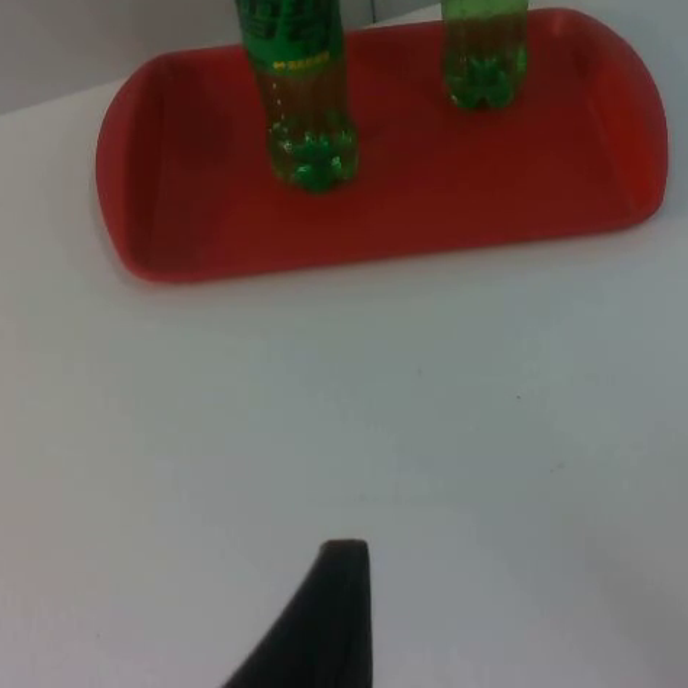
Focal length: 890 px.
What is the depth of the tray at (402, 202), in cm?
59.7
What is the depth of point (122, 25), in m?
0.695
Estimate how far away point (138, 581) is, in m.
0.439
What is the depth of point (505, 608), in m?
0.418
